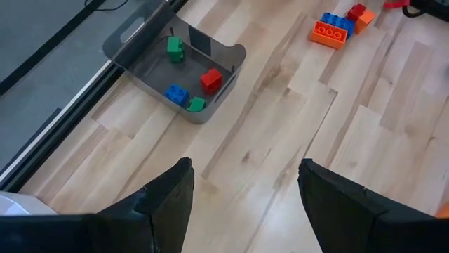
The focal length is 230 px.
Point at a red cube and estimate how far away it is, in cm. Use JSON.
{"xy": [211, 78], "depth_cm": 38.8}
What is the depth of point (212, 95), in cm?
41.5
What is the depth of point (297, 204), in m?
0.362
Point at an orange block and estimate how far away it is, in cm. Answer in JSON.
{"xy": [327, 34], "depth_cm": 43.7}
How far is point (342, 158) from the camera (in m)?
0.386
